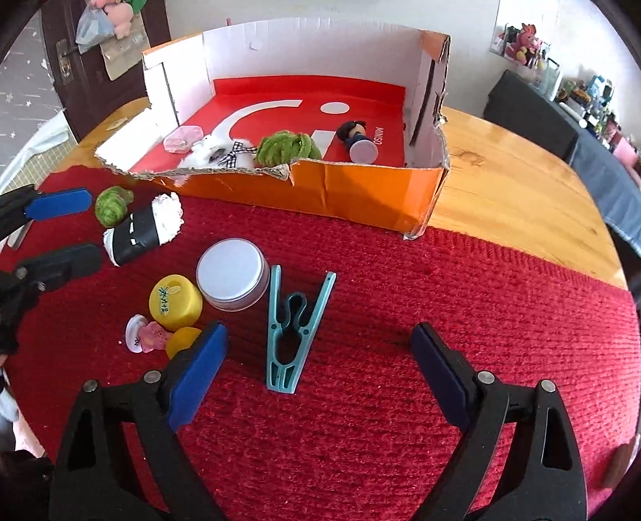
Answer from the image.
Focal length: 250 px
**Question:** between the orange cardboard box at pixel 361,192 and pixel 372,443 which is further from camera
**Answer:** the orange cardboard box at pixel 361,192

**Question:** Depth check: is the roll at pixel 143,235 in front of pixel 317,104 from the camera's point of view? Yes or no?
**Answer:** yes

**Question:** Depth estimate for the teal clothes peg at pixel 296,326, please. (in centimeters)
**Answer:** 10.9 cm

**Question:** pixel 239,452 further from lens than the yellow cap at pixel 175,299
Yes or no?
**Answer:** no

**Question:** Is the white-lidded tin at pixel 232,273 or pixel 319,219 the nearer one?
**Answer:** the white-lidded tin at pixel 232,273

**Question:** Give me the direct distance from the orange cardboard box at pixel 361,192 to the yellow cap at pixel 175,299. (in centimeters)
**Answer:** 10.8 cm

